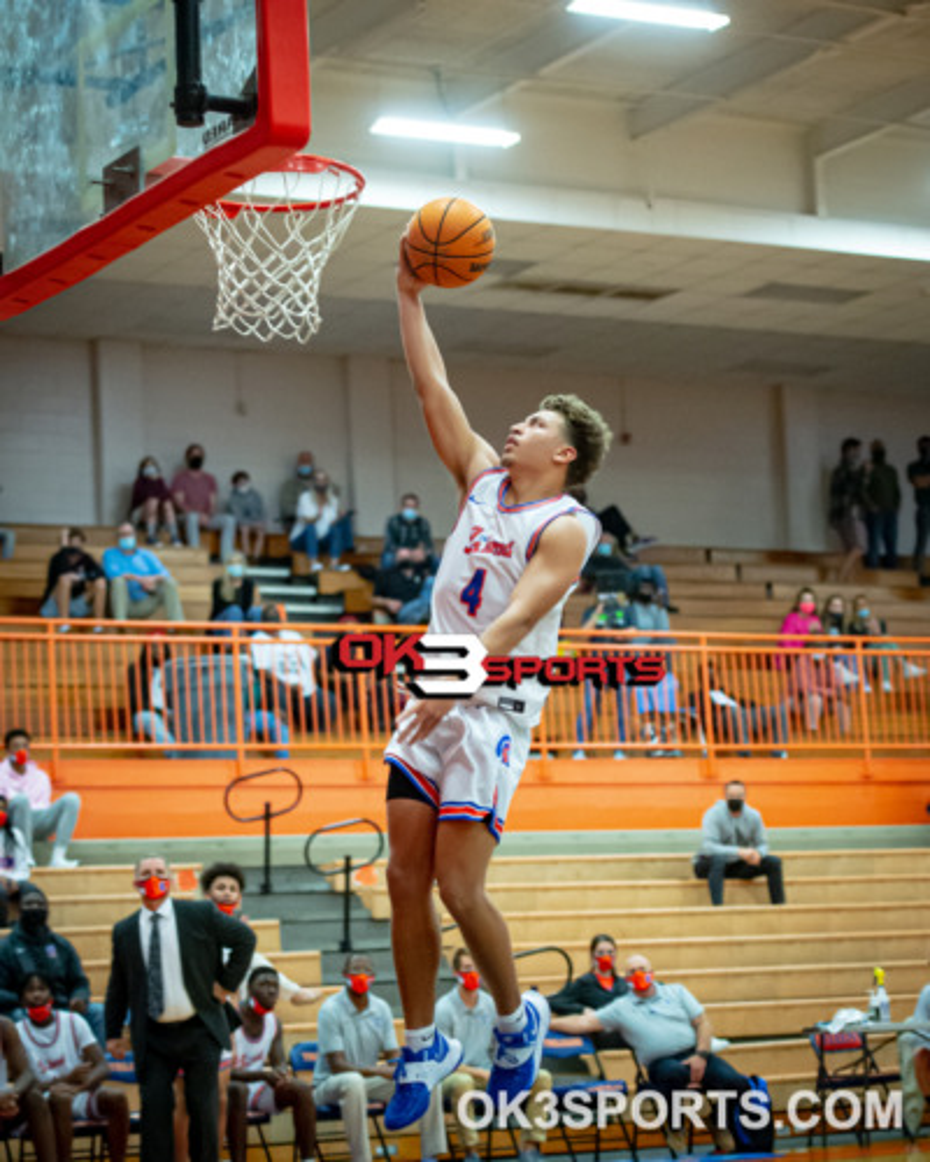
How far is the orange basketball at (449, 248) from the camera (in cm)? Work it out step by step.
Endpoints: (403, 243), (495, 243)
Real size ≈ 26.1 cm
Size in the image = 495 − 403 = 92 px
Focal length ≈ 1920 px
Distance from the camera = focal length × real size ÷ size in the image = 1920 × 26.1 ÷ 92 = 544.7 cm
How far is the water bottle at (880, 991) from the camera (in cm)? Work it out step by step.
Endpoints: (877, 966), (879, 1023)
Real size ≈ 37.3 cm
Size in the image = √((879 − 877)² + (1023 − 966)²) = 57 px
Distance from the camera = focal length × real size ÷ size in the image = 1920 × 37.3 ÷ 57 = 1256.4 cm
